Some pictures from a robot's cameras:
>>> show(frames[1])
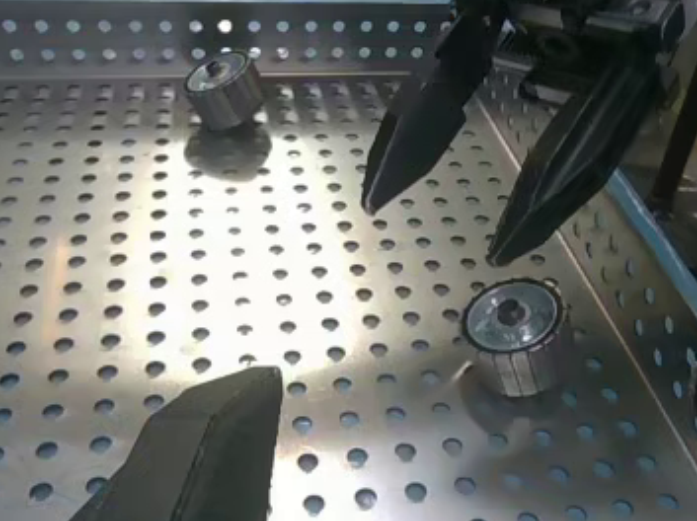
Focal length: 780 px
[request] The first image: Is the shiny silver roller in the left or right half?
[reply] left
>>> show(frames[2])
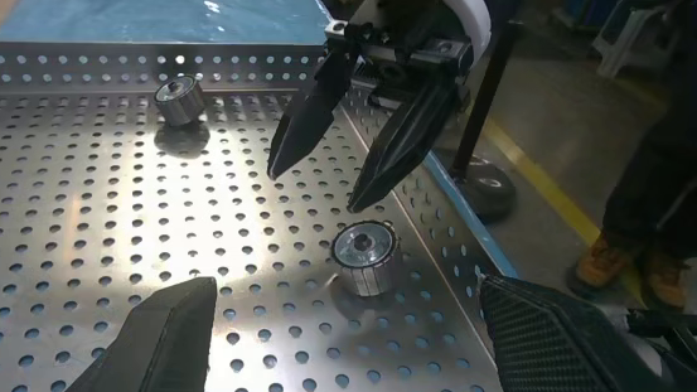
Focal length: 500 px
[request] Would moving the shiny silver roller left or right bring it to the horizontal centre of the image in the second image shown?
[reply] right
